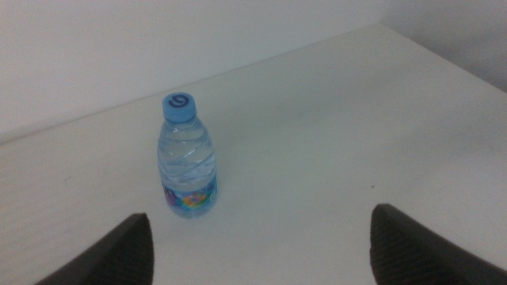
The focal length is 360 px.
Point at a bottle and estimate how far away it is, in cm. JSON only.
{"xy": [185, 153], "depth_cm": 37.3}
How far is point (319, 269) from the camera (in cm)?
41.5
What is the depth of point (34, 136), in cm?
57.4
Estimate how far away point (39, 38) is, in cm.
48.3
